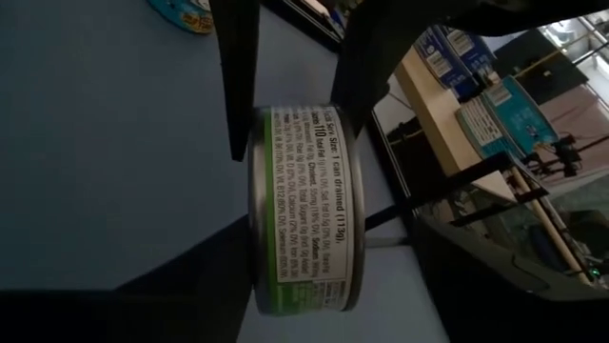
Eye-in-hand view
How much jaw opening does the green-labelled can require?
Approx. 33 millimeters
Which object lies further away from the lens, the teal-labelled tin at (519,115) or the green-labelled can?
The teal-labelled tin
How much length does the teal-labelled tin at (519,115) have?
Approx. 75 millimeters
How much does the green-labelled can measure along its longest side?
Approx. 68 millimeters
